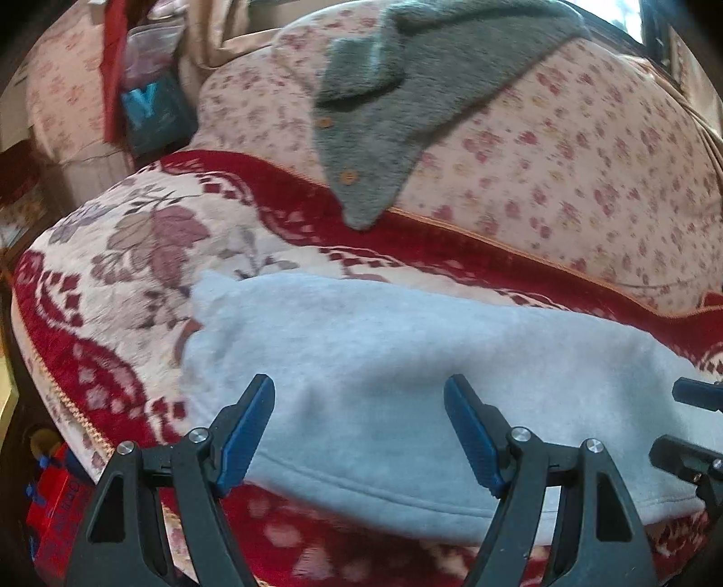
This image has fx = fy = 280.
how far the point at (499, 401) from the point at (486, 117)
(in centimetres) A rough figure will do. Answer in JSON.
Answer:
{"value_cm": 45}
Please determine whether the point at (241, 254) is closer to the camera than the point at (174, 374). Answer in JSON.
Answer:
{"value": false}
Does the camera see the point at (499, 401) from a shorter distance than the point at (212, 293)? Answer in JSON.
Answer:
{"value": true}
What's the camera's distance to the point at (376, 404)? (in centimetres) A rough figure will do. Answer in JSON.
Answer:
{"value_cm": 17}
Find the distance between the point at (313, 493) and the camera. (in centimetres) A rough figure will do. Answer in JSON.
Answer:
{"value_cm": 12}
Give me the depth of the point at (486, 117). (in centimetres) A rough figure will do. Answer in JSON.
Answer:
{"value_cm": 36}
